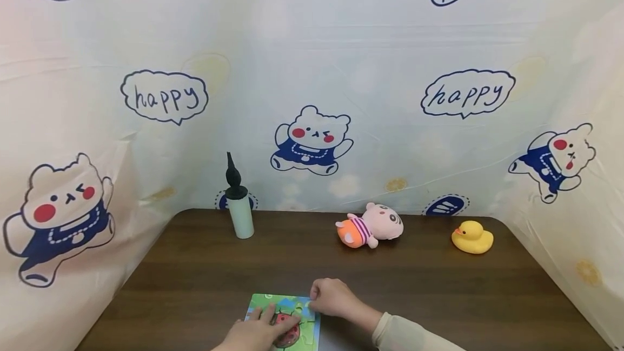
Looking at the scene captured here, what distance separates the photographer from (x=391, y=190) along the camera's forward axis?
28.13 inches

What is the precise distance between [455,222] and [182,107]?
0.84m

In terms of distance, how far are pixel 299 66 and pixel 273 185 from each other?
13.98 inches

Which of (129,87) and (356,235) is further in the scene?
(356,235)

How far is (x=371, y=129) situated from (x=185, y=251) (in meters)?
0.59

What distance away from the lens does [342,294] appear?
1.440 feet

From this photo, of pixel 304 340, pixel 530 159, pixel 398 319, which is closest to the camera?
pixel 398 319

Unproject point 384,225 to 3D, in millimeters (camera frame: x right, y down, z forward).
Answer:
(190, 147, 655)

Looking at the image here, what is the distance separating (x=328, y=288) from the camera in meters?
0.46

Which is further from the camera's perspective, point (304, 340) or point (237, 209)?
point (237, 209)

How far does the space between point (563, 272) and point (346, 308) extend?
545 mm

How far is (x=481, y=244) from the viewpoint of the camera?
0.64 metres

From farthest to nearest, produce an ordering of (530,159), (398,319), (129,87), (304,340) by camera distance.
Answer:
(530,159)
(129,87)
(304,340)
(398,319)

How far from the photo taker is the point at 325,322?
498 mm

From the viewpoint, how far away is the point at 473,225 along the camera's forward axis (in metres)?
0.64

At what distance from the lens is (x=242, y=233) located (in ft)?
2.28

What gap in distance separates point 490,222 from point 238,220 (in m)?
0.75

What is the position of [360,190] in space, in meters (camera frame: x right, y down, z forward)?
(0.139, 0.048, 0.719)

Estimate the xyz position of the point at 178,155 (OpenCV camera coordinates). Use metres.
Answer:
(-0.326, -0.055, 0.653)

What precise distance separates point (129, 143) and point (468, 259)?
88.2 centimetres

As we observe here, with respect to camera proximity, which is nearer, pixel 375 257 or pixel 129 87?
pixel 129 87

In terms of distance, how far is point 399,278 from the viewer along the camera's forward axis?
0.58 m

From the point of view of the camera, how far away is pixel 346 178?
693 millimetres
